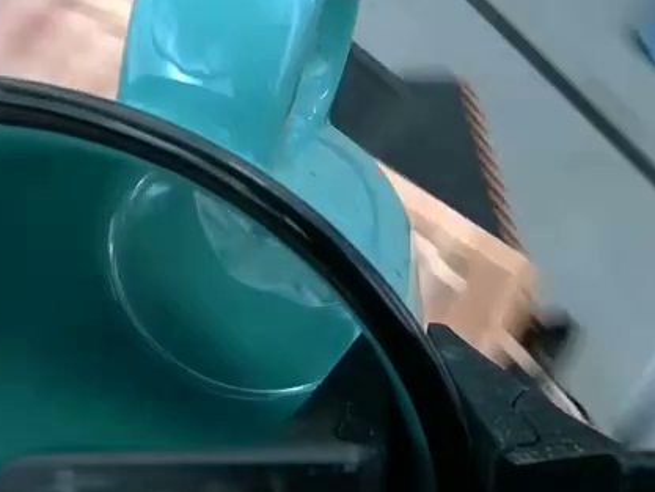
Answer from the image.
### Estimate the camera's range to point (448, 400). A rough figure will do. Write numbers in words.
seven centimetres

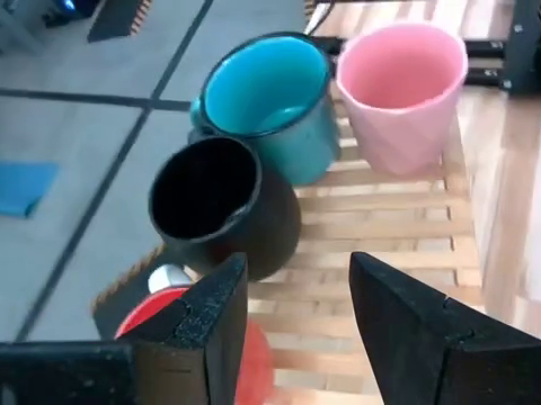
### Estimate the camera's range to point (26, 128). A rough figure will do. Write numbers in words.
two hundred twenty-five centimetres

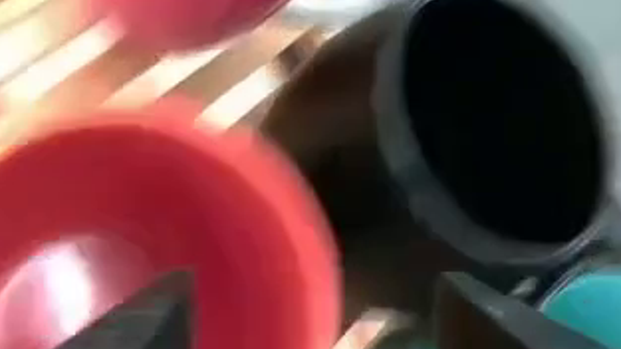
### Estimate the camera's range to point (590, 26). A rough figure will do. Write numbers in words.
one hundred eighty-four centimetres

